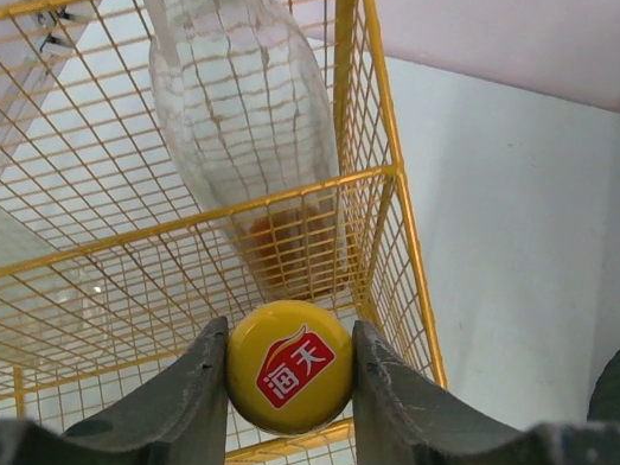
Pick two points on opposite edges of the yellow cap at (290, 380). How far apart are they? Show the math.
Real size ~ 3.2 cm
Edges: (290, 300), (290, 433)
Apparent size = 433 - 300 = 133 px
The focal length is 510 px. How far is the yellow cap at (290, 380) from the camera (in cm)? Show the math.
Depth = focal length * real size / apparent size = 510 * 3.2 / 133 = 12.3 cm
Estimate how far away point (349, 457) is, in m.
0.34
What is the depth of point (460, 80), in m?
0.43
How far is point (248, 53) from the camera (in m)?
0.14
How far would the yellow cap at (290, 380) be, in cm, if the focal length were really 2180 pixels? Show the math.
Depth = focal length * real size / apparent size = 2180 * 3.2 / 133 = 52.5 cm
